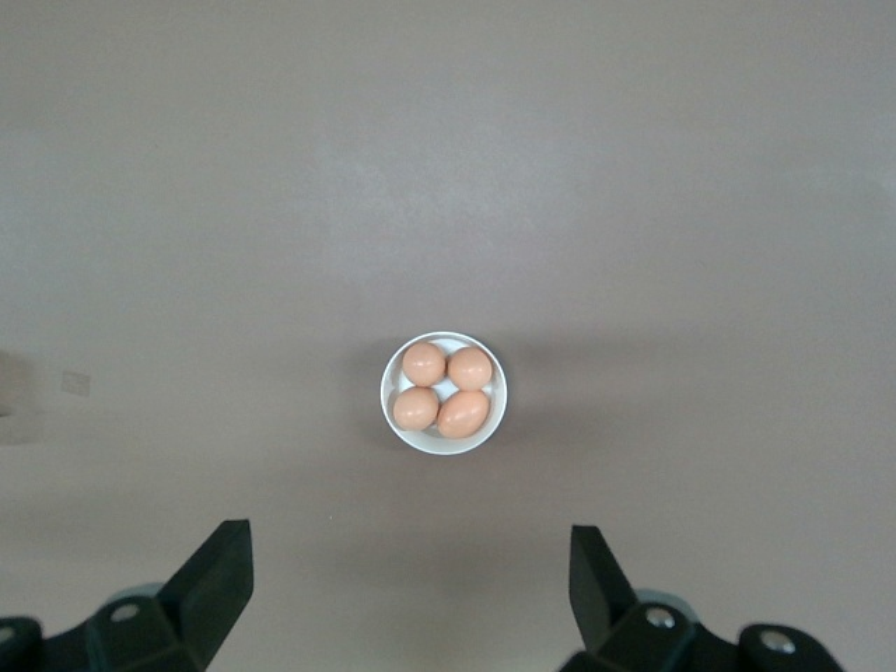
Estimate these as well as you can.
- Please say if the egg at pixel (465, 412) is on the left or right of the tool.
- Right
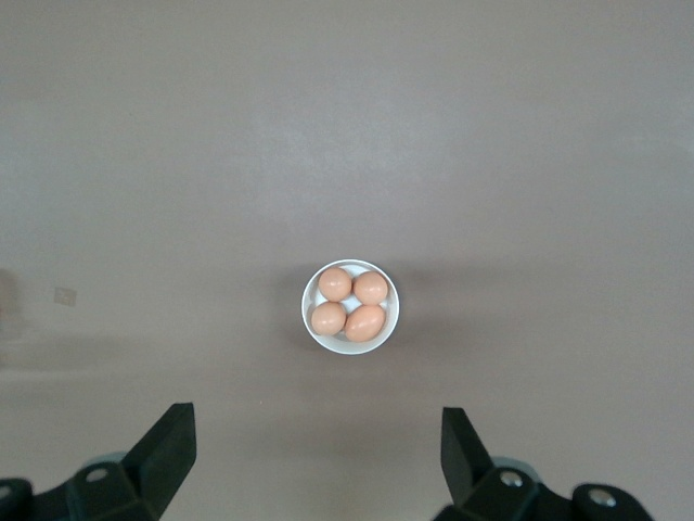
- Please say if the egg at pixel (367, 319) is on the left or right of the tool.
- Right
